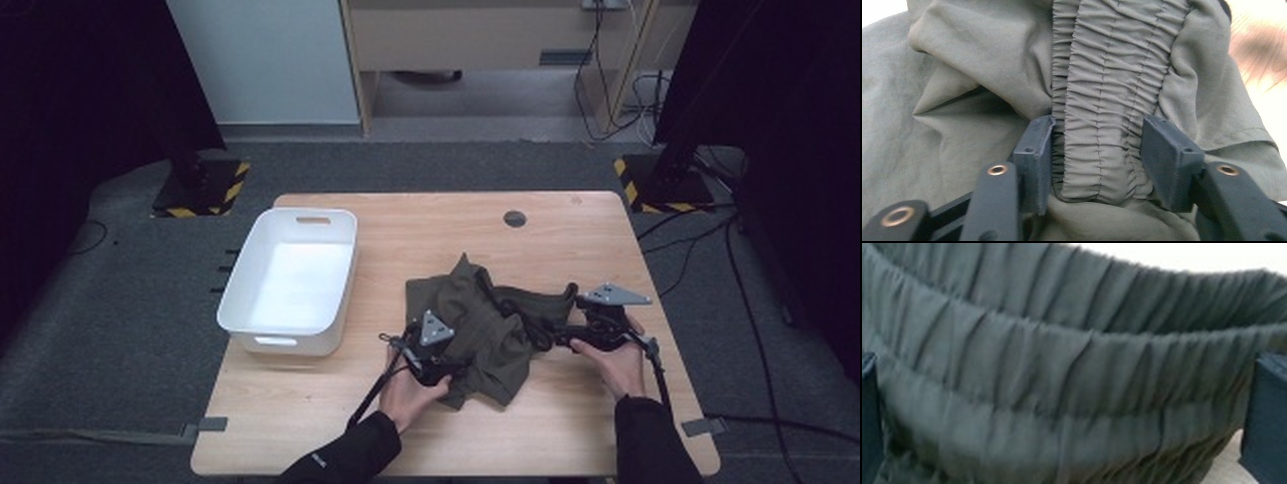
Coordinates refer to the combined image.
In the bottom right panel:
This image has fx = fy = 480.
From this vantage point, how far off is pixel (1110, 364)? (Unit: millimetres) 90 mm
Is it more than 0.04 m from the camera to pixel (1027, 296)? Yep
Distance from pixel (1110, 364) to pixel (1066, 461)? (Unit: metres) 0.021 m
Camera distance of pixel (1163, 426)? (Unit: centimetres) 10.3 cm
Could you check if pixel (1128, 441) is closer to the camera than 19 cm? Yep
